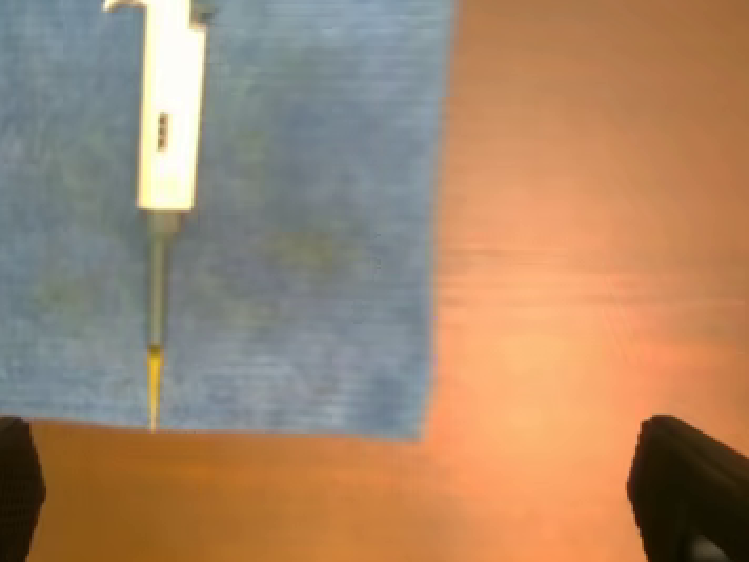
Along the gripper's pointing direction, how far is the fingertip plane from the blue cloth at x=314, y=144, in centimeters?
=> 29.9 cm.
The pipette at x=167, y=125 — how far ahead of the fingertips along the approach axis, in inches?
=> 11.0 in.
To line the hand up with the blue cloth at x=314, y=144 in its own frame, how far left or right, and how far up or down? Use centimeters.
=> 2.2 cm left; 6.9 cm down.
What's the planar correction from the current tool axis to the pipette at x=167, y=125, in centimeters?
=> 10.1 cm left; 5.3 cm down.
